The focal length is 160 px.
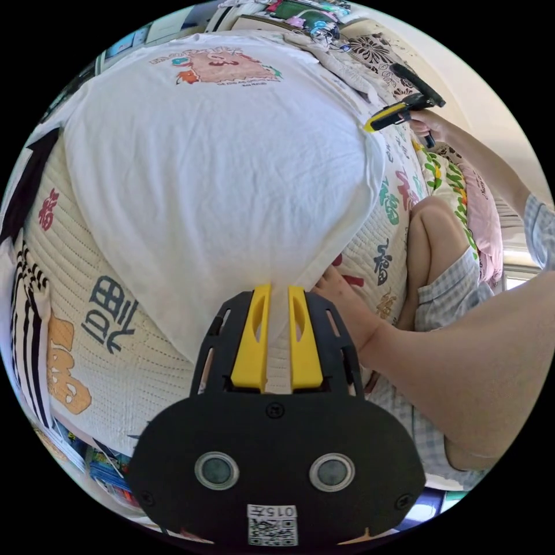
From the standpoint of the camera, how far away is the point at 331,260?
27.2 centimetres

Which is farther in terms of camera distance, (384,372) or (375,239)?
(375,239)

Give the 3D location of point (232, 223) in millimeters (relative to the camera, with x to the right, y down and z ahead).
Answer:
(-58, -72, 184)

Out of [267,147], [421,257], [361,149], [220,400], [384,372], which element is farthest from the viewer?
[421,257]

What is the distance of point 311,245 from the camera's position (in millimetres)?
246

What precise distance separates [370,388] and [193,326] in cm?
49.4

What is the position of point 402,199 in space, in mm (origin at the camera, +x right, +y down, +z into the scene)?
(398, -274, 398)

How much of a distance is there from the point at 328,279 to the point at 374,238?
161mm

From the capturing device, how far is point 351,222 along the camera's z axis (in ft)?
0.933

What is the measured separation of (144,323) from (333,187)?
13.83 inches

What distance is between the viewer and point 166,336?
15.6cm

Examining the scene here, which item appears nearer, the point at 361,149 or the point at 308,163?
the point at 308,163

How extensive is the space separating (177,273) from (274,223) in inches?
5.36

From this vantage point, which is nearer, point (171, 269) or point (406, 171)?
point (171, 269)

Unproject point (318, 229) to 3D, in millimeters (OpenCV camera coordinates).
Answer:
(62, -87, 249)

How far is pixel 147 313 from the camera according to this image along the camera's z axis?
0.148 meters

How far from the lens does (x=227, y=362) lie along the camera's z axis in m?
0.067

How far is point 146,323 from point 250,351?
160mm

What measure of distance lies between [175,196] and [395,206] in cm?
52.2

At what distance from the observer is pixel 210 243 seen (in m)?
0.174

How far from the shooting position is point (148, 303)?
5.83 inches

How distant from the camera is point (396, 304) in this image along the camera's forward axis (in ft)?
1.372

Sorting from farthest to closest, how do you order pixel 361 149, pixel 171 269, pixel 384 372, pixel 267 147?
pixel 361 149 > pixel 384 372 > pixel 267 147 > pixel 171 269
